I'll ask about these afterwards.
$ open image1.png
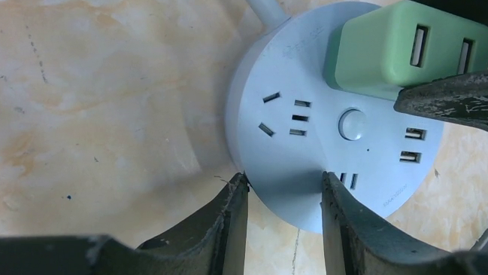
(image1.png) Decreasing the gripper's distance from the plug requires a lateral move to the right.
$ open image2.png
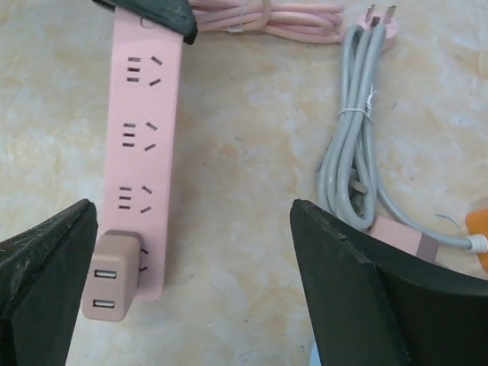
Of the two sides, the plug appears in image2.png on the right.
